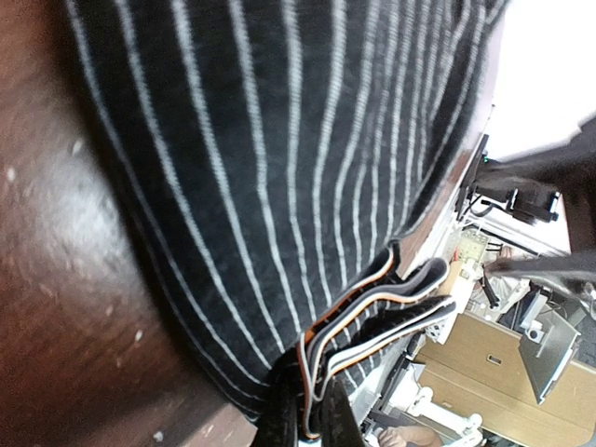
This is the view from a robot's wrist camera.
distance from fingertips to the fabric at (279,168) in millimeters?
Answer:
75 mm
